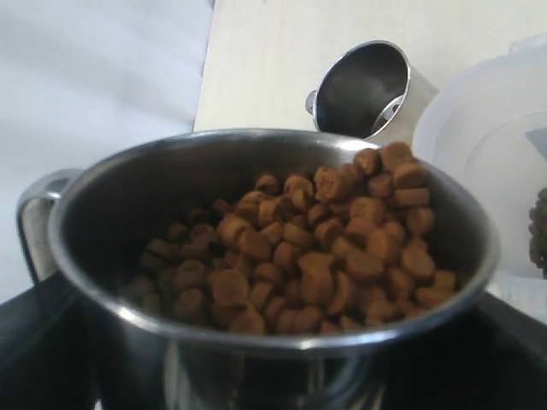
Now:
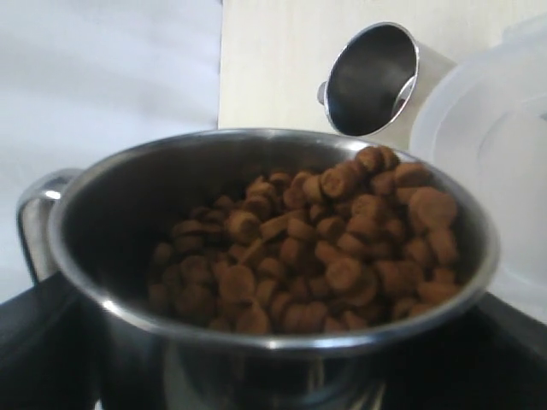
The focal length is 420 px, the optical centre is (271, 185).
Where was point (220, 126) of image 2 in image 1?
[198, 127]
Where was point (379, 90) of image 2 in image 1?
[364, 106]
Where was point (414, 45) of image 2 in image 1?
[407, 65]
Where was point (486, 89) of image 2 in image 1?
[486, 99]
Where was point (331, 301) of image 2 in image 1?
moved
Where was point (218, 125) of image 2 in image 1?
[195, 125]
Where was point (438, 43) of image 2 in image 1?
[422, 68]
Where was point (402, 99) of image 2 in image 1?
[384, 118]
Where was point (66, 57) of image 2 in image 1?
[48, 36]
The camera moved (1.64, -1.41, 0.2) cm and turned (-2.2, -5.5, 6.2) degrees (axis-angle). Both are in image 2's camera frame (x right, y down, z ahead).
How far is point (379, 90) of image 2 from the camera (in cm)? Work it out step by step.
Same point in image 1: (364, 106)
Lens distortion: small
Corrected for the turn = (364, 106) rotated by (2.2, 5.5, -6.2) degrees = (398, 75)
Disparity in x = 398 - 379 = 19 px
Pixels from centre = 398 - 271 = 127 px
Depth = (focal length · move right - pixels from centre · move ahead) / disparity = (420 · 1.64 - 127 · 0.2) / 19 = (688.8 - 25.4) / 19 = 663.4 / 19 = 34.9 cm
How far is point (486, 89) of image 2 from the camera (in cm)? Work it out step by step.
Same point in image 1: (486, 99)
Lens distortion: small
Corrected for the turn = (486, 99) rotated by (2.2, 5.5, -6.2) degrees = (530, 50)
Disparity in x = 530 - 486 = 44 px
Pixels from centre = 530 - 271 = 259 px
Depth = (focal length · move right - pixels from centre · move ahead) / disparity = (420 · 1.64 - 259 · 0.2) / 44 = (688.8 - 51.8) / 44 = 637 / 44 = 14.5 cm
